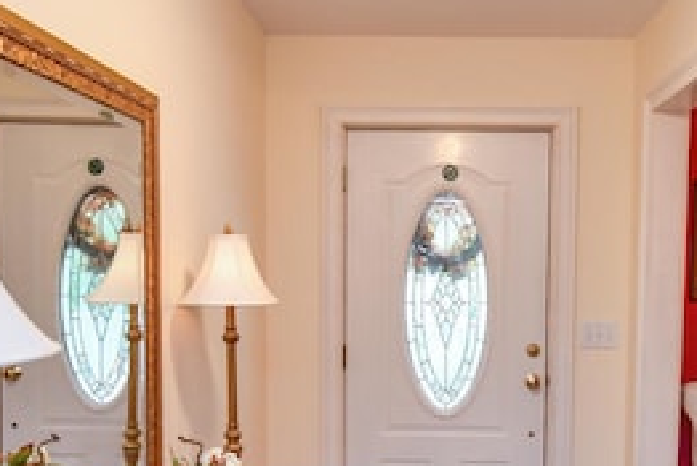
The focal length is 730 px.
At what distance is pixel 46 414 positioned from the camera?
4.79 feet

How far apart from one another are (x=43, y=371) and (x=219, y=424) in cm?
118

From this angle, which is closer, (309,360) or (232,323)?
(232,323)

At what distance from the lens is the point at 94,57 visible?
1.71 m

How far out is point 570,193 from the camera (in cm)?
304

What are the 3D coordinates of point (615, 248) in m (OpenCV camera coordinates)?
(1.17, 0.07, 3.01)

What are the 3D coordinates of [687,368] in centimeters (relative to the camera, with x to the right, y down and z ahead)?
(149, 59, 295)

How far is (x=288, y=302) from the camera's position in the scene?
3256 millimetres

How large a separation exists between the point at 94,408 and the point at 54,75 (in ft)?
2.23

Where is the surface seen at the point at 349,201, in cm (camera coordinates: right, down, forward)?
(3, -13, 327)

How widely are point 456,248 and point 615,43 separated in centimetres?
111

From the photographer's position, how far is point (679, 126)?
8.81 ft

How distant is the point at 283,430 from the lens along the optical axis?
3.25 meters

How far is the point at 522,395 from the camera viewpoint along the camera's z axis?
312cm

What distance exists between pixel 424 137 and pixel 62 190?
1.91 meters

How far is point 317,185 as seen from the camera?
3241mm

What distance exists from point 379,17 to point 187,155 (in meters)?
1.08

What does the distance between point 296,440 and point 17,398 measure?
200 centimetres

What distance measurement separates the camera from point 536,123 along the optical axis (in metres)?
3.08

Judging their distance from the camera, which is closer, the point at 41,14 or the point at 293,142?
the point at 41,14

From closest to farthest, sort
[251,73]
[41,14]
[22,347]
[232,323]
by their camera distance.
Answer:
[22,347] → [41,14] → [232,323] → [251,73]

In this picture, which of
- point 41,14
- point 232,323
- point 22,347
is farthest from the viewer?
point 232,323

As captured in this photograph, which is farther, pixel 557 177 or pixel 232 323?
pixel 557 177
